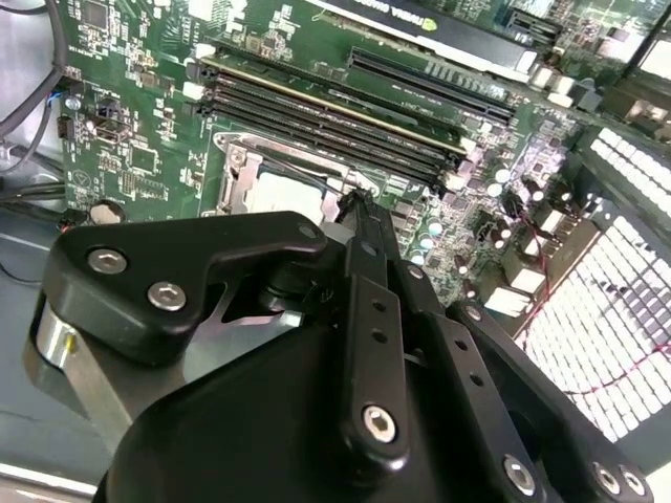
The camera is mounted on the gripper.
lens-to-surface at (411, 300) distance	4 in
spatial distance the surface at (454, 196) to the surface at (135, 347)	8 in
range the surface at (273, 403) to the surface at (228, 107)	8 in
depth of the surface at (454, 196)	10 in
